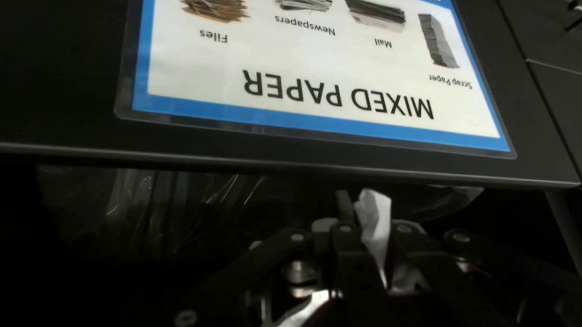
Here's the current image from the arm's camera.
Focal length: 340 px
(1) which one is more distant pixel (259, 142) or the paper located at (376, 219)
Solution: pixel (259, 142)
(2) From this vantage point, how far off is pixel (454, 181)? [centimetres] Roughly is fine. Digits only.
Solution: 25
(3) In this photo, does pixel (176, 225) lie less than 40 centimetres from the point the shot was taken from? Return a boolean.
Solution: False
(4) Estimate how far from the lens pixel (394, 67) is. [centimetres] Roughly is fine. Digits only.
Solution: 27
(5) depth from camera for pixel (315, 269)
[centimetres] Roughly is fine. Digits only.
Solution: 12
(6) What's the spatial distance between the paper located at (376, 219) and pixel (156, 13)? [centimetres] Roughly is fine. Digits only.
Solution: 18
